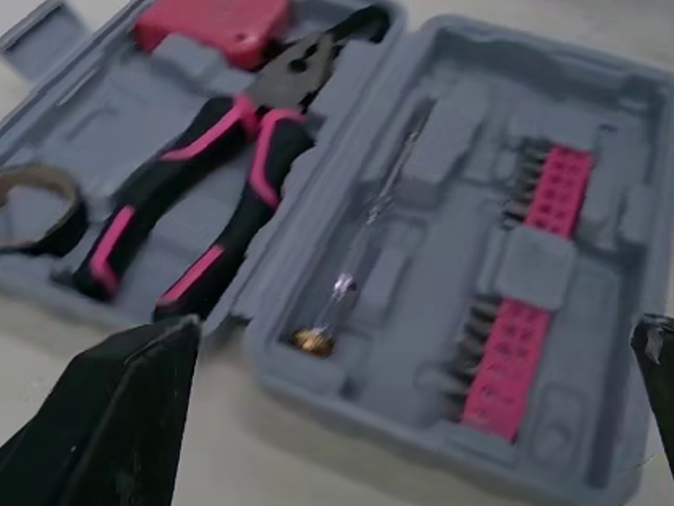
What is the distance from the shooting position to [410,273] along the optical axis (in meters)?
0.215

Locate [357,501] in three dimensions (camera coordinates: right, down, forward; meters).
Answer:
(0.006, 0.071, 0.178)

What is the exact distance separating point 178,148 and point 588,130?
156 mm

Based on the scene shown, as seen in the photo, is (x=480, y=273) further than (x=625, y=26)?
No

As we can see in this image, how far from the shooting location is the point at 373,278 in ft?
0.698

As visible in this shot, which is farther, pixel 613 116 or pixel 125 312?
pixel 613 116

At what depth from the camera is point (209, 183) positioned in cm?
23.5

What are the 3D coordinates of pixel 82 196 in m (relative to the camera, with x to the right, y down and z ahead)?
(-0.090, -0.020, 0.228)

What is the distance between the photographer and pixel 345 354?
0.197 m

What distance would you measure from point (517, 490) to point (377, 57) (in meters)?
0.185

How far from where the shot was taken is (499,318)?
0.639 feet

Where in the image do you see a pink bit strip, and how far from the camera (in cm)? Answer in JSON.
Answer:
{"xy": [507, 371], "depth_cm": 18.4}

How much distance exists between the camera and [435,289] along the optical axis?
0.211 m

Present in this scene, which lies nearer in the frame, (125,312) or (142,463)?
(142,463)

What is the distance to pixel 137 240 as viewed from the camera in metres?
0.217

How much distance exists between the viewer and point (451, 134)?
0.247m

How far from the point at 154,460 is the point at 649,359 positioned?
73 millimetres

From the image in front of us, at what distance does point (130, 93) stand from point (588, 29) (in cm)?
21.9
